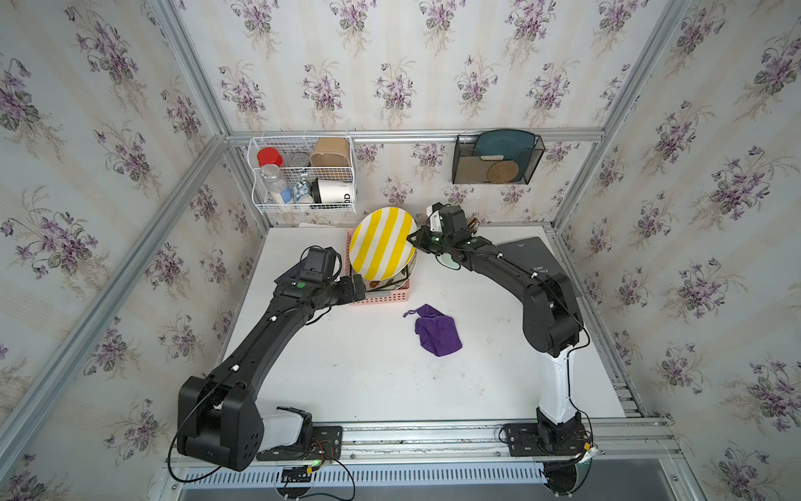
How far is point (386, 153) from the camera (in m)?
1.048
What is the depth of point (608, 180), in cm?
99.2
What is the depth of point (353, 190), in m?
0.956
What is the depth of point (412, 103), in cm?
92.2
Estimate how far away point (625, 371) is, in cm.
91.0
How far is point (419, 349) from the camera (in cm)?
90.3
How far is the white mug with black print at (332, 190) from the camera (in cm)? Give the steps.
Physical span ≈ 12.7 cm
Endpoints: (311, 190), (353, 190)
Span in the image = 353 - 311 = 42 px
Focal length ≈ 300 px
Depth = focal length * physical span / span in the image = 300 * 12.7 / 42 = 90.7 cm
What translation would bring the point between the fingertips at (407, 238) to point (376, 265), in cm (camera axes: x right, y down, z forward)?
-9.6, 8.6, 2.3
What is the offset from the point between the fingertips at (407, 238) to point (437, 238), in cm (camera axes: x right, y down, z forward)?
8.1, 0.7, -11.5
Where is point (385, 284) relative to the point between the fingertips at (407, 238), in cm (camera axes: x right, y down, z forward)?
-6.9, 14.6, 3.1
